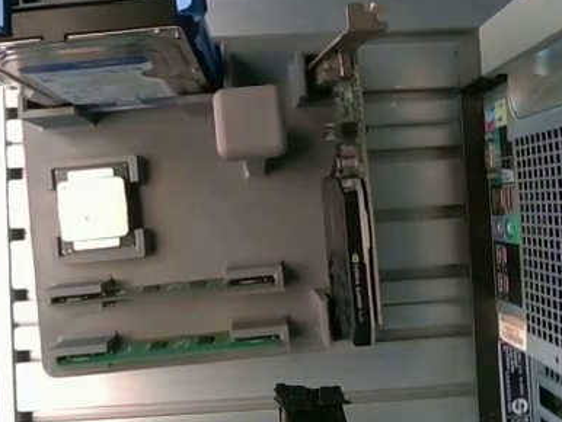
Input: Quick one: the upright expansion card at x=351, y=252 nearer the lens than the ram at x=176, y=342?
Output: Yes.
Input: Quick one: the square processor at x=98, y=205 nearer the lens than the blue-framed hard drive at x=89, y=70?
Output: No.
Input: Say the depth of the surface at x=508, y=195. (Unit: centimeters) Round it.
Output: 34 cm.
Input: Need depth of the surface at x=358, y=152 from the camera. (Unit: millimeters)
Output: 302 mm.
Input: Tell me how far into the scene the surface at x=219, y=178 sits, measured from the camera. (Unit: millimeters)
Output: 372 mm.
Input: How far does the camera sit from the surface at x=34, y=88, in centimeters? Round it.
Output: 29 cm.
